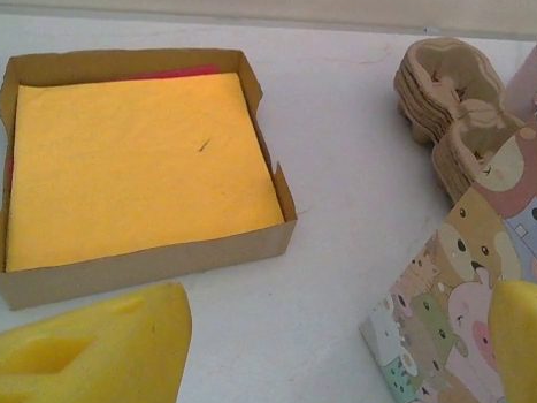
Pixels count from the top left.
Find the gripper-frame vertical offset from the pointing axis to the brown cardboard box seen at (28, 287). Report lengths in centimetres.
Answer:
14.6 centimeters down
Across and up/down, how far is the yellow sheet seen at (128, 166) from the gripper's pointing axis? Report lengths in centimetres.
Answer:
18.0 centimeters to the left, 12.0 centimeters down
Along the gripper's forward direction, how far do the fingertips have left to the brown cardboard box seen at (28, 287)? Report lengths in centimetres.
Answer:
15.3 centimeters
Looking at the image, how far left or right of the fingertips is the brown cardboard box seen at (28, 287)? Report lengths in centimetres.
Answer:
20.3 centimeters to the left
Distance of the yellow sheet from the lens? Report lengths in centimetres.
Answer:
38.9 centimeters
